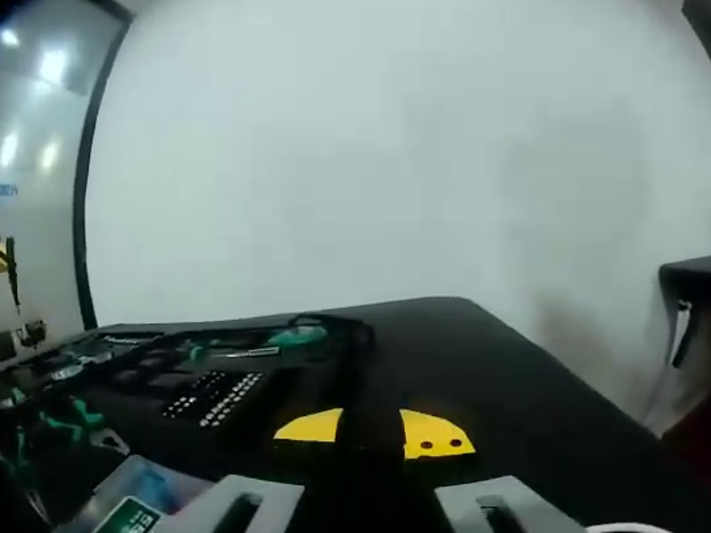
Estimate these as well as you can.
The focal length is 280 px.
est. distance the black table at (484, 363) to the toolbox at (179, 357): 0.307m
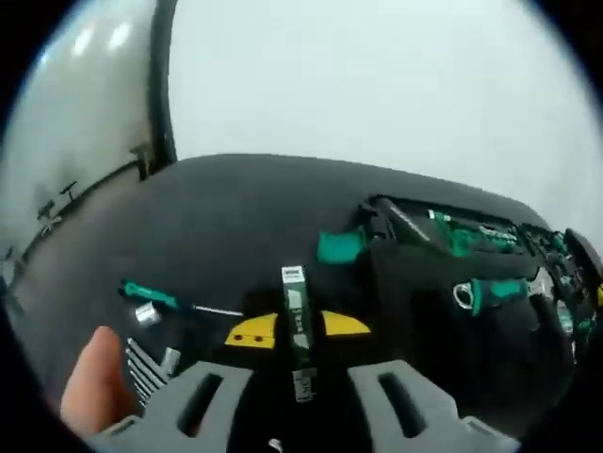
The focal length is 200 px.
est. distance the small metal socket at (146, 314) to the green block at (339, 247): 0.170m
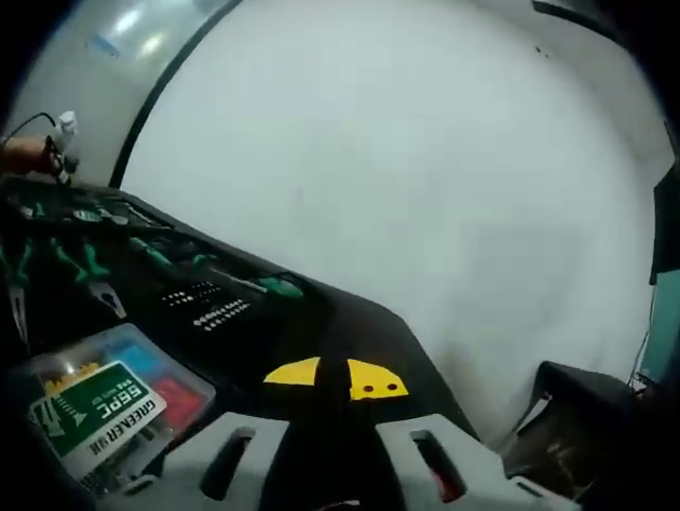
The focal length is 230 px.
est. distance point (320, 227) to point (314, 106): 0.364m
